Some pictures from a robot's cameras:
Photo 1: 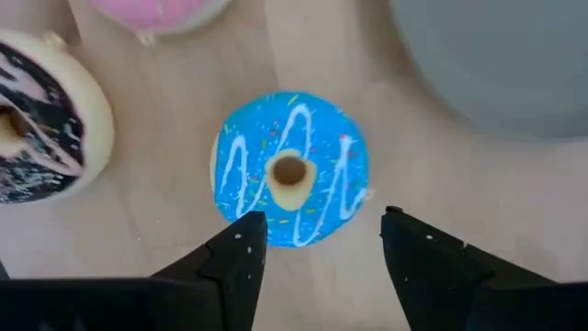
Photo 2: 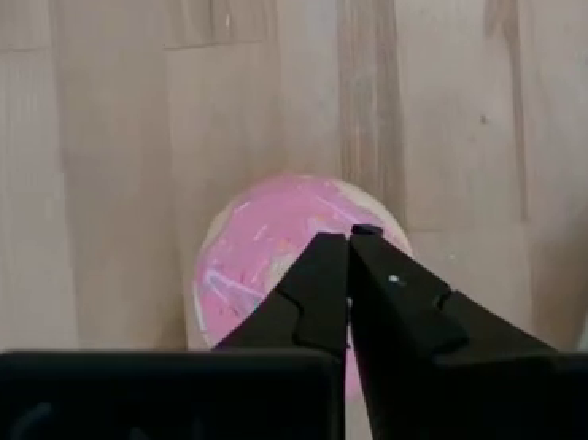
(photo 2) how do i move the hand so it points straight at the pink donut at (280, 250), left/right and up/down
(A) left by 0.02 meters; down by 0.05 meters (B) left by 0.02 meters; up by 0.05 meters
(A) left by 0.02 meters; down by 0.05 meters
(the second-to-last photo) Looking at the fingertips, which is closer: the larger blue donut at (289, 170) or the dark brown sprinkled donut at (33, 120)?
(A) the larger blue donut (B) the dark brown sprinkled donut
(A) the larger blue donut
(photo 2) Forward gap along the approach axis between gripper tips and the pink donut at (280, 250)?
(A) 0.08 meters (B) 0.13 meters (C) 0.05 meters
(A) 0.08 meters
